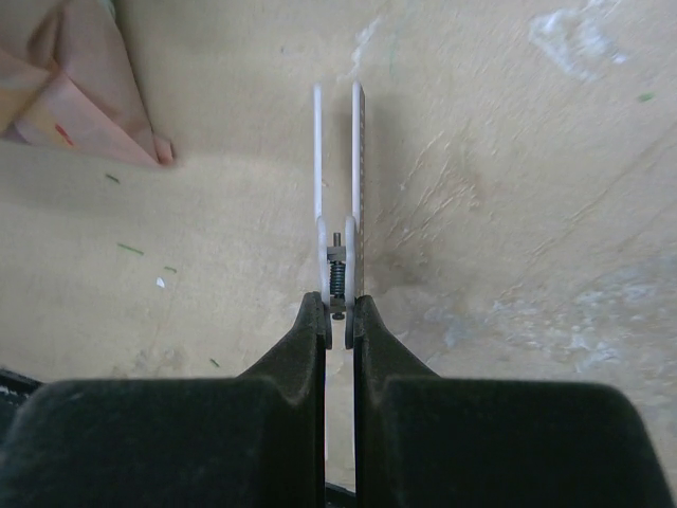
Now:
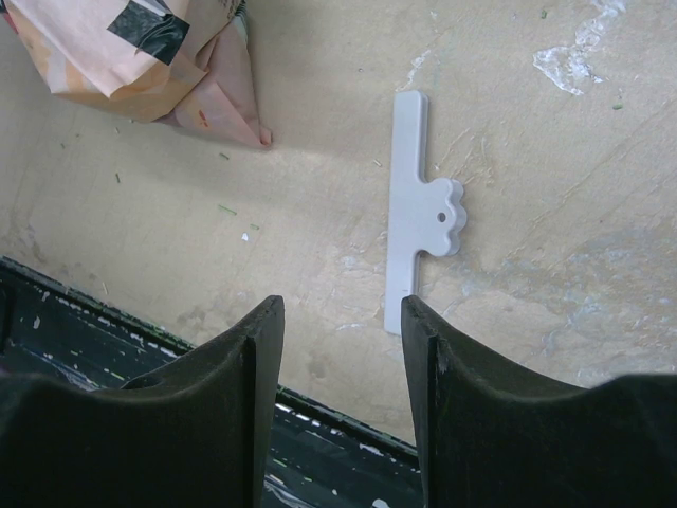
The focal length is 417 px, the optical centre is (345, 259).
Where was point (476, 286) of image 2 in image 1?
[462, 333]
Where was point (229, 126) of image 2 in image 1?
[106, 144]
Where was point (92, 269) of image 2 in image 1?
out of view
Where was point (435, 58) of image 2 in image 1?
[389, 30]
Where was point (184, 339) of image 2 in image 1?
hidden
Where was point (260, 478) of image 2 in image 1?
on the gripper
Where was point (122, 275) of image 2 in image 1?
[10, 333]
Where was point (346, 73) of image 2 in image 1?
[264, 56]
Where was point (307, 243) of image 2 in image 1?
[242, 289]
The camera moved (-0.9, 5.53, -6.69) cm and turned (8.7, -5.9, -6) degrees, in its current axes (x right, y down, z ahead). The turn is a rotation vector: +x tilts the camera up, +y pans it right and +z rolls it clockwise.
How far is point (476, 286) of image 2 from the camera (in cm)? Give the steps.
In image 1: (462, 333)
Lens distortion: small
Corrected for the turn = (462, 333) rotated by (-8.7, 5.9, 6) degrees = (503, 420)
Shift in y = 420 - 286 = 134 px
Pixels from centre = 420 - 259 = 161 px
Depth = (focal length × move down - pixels from centre × move ahead) / shift = (417 × 5.53 - 161 × (-6.69)) / 134 = (2306.01 - (-1077.09)) / 134 = 3383.1 / 134 = 25.2 cm
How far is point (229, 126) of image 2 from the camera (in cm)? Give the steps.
In image 1: (106, 144)
Lens distortion: small
Corrected for the turn = (106, 144) rotated by (-8.7, 5.9, 6) degrees = (175, 194)
Shift in y = 194 - 126 = 68 px
Pixels from centre = 194 - 259 = -65 px
Depth = (focal length × move down - pixels from centre × move ahead) / shift = (417 × 5.53 - (-65) × (-6.69)) / 68 = (2306.01 - 434.85) / 68 = 1871.16 / 68 = 27.5 cm
